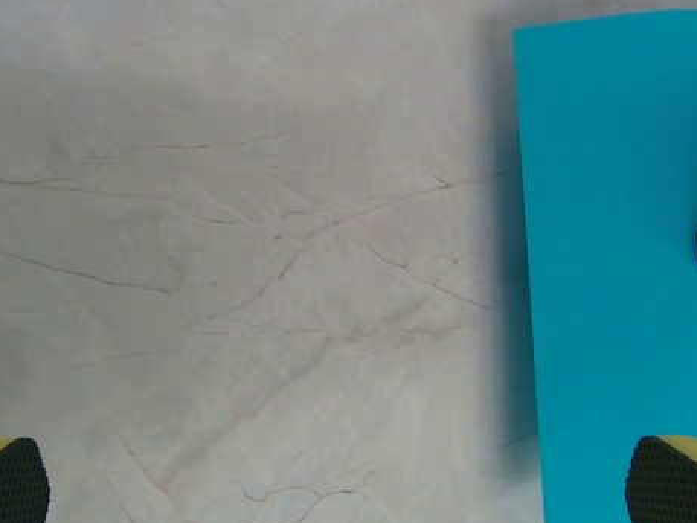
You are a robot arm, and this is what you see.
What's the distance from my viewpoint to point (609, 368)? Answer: Estimated at 20.8 centimetres.
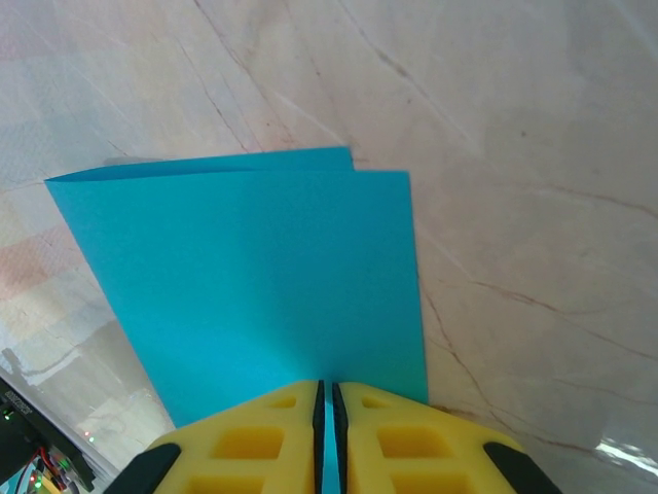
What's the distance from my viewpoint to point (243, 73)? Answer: Estimated at 6.5 centimetres.
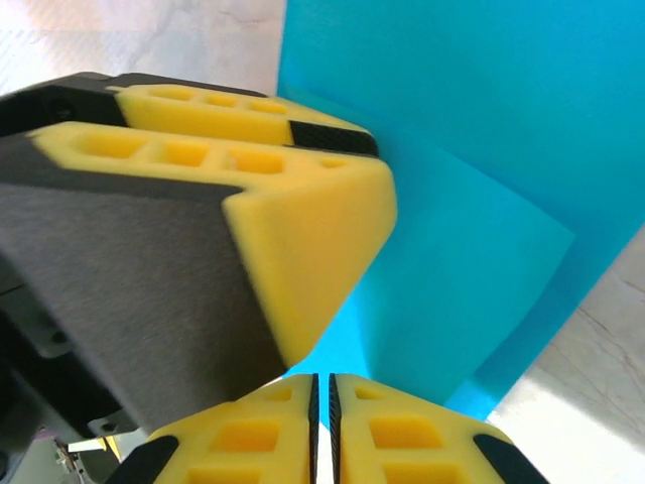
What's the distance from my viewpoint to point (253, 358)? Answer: Estimated at 6.9 centimetres.
